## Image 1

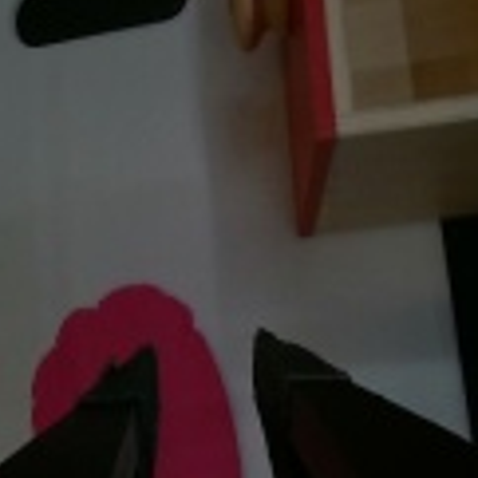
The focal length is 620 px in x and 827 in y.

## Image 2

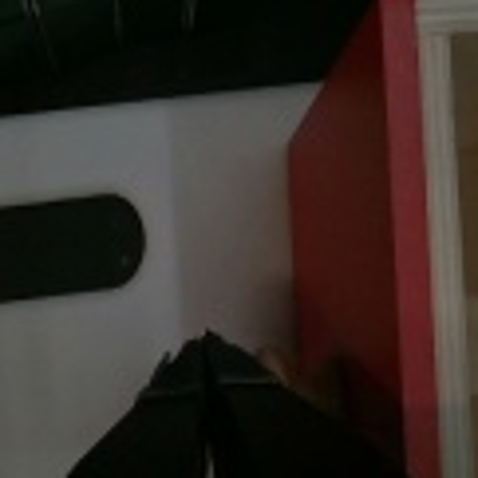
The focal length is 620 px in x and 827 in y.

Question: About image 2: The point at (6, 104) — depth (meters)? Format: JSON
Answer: {"answer_m": 0.206}

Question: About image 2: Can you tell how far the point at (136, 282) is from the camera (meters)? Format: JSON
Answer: {"answer_m": 0.207}

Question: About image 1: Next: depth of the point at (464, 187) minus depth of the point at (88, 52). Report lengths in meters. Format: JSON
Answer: {"answer_m": -0.051}

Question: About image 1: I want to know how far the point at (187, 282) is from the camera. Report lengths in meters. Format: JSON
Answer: {"answer_m": 0.282}

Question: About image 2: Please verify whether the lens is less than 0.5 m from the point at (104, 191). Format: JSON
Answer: {"answer": true}

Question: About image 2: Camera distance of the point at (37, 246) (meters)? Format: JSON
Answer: {"answer_m": 0.202}

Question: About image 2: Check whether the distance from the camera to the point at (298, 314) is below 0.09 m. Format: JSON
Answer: {"answer": false}

